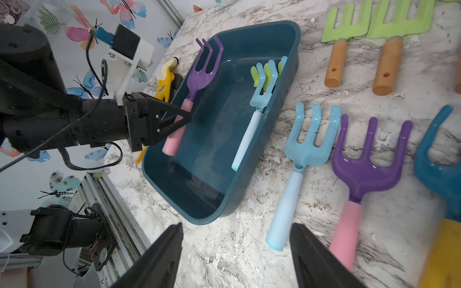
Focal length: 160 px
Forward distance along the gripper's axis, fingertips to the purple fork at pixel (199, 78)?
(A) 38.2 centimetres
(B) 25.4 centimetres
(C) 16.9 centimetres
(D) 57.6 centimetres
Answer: B
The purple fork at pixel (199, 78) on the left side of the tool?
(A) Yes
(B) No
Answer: A
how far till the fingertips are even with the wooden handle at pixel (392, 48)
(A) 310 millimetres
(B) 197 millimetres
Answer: B
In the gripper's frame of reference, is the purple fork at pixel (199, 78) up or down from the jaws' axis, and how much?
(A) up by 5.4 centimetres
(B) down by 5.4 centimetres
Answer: A
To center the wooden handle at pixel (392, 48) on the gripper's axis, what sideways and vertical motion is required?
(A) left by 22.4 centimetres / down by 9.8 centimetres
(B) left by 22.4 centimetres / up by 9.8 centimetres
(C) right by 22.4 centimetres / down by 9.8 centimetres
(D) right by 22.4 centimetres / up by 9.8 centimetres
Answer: D
